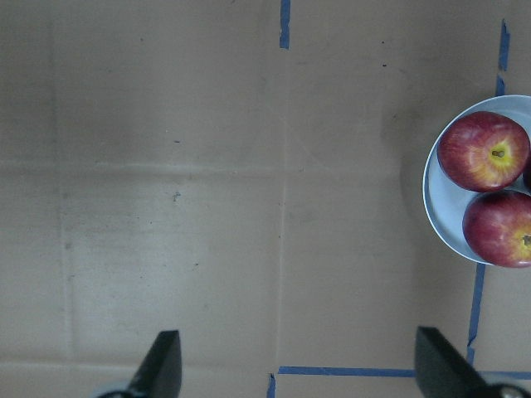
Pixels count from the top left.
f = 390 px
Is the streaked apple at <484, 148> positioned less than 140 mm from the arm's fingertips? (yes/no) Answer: No.
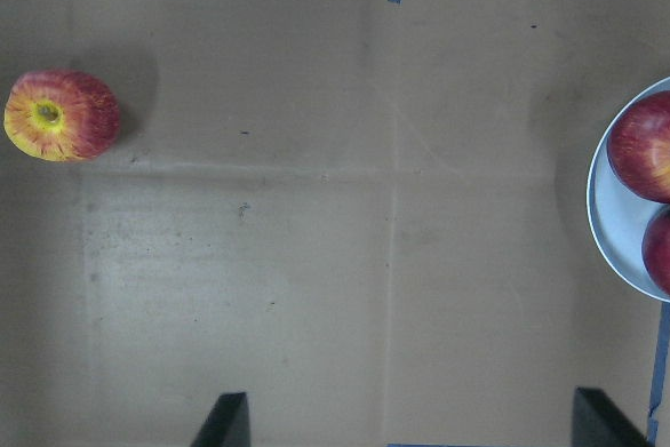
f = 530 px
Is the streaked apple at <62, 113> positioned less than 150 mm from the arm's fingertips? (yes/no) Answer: No.
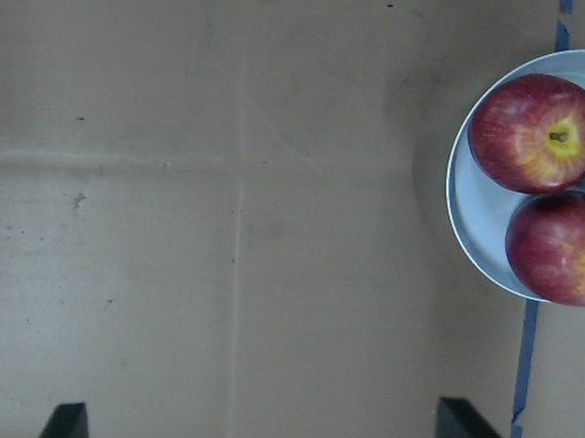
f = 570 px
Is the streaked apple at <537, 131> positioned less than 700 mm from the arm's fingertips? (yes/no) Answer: Yes.
